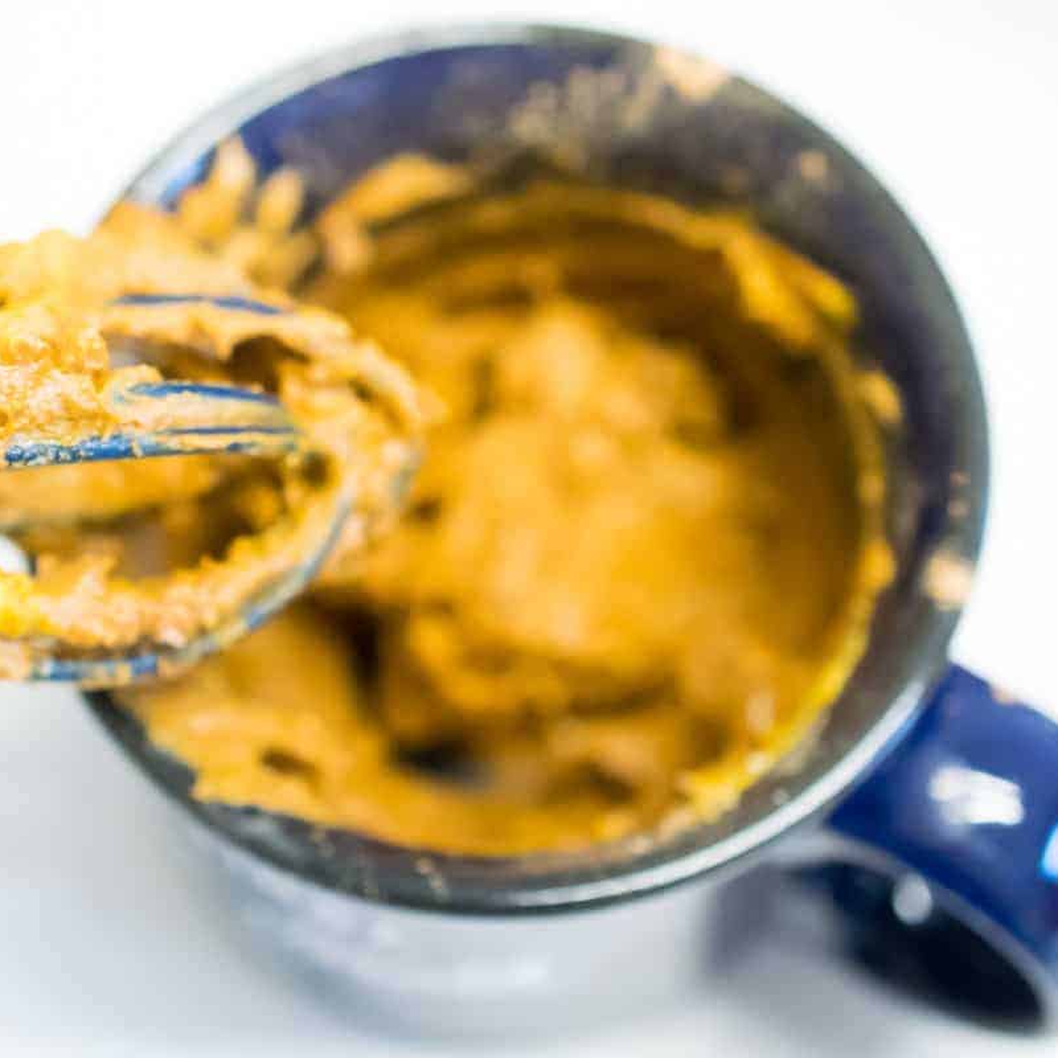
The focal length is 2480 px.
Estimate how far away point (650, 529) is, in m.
0.29
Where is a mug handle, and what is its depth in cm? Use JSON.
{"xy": [985, 858], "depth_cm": 24.1}
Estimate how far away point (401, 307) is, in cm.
29.4
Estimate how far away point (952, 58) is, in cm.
33.8
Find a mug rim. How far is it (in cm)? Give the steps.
Position in the image: (664, 853)
Opposite edges: (365, 41), (733, 866)
Apparent size = sqrt((733 - 365)^2 + (866 - 41)^2) = 903 px
Real size: about 8.7 cm
Distance = focal length * real size / apparent size = 2480 * 8.7 / 903 = 23.9 cm
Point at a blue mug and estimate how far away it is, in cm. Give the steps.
Position in the image: (899, 739)
Opposite edges: (495, 25), (963, 1009)
Apparent size = sqrt((963 - 495)^2 + (1009 - 25)^2) = 1090 px
Real size: about 11.0 cm
Distance = focal length * real size / apparent size = 2480 * 11.0 / 1090 = 25.0 cm
